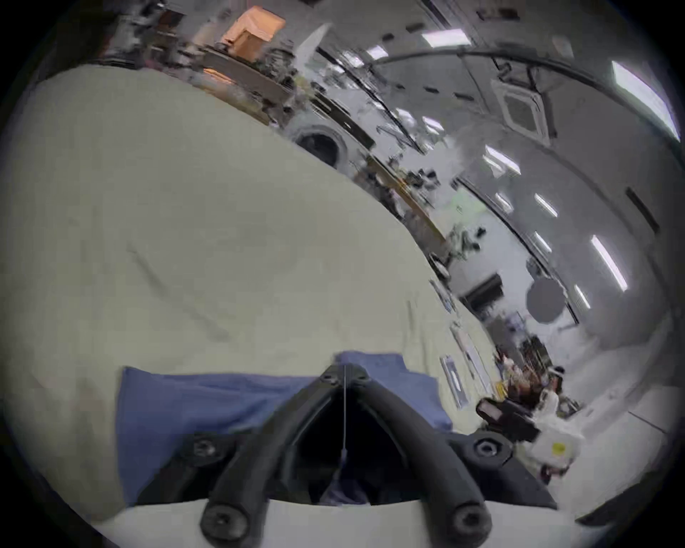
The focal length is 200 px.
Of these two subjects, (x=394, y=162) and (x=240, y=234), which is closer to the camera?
(x=240, y=234)

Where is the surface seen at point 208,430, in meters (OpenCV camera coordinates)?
(-0.089, 0.104, 0.089)

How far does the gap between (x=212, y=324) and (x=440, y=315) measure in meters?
0.727

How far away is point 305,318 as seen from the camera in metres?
0.249

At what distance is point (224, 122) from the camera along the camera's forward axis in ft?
1.357

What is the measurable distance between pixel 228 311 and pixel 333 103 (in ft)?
4.614

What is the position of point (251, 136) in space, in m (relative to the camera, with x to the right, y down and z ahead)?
(-0.278, -0.422, 0.486)

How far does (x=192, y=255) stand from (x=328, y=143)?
1.388m

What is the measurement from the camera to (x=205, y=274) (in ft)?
0.588

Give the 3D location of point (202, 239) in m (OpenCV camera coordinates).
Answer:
(-0.161, -0.040, 0.196)

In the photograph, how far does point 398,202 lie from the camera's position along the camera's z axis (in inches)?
172.04

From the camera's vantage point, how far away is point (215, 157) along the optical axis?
11.62 inches

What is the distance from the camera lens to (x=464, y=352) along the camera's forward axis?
24.98 inches

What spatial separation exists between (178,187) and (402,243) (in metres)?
0.890

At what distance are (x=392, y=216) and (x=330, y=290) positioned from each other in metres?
1.057

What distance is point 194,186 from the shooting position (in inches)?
8.79

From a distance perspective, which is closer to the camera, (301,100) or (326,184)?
(326,184)

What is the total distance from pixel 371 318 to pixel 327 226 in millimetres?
229

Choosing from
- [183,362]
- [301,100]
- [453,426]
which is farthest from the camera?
[301,100]

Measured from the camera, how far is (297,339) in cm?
22.2

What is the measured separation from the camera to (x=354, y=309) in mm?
336

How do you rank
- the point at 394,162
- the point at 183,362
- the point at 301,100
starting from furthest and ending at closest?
the point at 394,162 → the point at 301,100 → the point at 183,362

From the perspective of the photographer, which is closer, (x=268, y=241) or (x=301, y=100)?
(x=268, y=241)
